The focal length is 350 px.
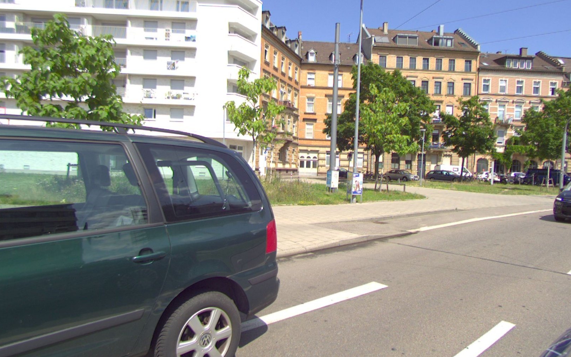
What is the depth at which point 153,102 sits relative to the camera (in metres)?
34.2

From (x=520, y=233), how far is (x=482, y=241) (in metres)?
2.05

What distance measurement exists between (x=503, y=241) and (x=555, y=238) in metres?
1.51

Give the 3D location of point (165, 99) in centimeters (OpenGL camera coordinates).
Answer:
(-1174, 746, -3405)

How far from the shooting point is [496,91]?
52.6 m

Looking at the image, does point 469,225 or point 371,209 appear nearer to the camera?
point 469,225

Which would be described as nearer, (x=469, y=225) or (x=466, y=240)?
(x=466, y=240)

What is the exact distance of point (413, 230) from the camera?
9.56 m

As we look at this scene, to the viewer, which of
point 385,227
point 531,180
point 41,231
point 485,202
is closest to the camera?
point 41,231

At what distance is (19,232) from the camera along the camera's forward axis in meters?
3.03

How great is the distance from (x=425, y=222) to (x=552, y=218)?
5303mm

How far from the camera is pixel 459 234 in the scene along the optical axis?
930 cm

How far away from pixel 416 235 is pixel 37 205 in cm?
805

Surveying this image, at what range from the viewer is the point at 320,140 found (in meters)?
51.0

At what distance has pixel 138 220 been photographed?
3.44m

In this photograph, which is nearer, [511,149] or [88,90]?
[88,90]

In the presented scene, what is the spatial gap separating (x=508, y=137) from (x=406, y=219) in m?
50.8

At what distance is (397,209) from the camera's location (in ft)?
44.4

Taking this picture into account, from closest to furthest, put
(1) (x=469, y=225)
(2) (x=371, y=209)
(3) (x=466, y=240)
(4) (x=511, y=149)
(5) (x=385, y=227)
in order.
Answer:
(3) (x=466, y=240), (5) (x=385, y=227), (1) (x=469, y=225), (2) (x=371, y=209), (4) (x=511, y=149)

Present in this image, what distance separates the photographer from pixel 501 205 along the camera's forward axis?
1747 centimetres

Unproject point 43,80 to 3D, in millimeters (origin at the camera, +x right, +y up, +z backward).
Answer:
(-7500, 2931, -10654)

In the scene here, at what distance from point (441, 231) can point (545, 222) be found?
504cm

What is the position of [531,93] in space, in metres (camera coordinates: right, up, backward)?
(36.26, 12.14, -52.86)
